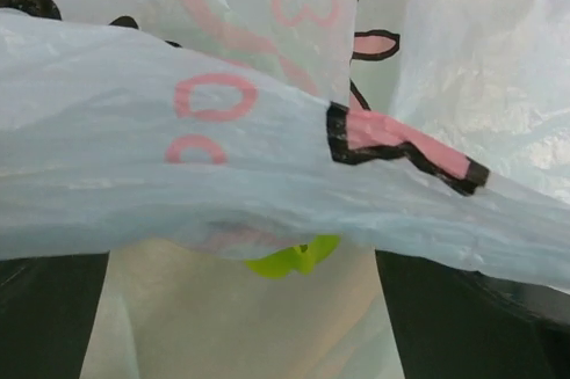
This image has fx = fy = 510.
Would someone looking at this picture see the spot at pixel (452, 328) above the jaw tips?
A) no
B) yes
A) no
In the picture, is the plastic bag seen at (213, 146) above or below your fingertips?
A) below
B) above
B) above
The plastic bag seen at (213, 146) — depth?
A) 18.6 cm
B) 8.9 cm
B) 8.9 cm
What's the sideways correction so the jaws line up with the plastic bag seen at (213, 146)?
0.4 cm left
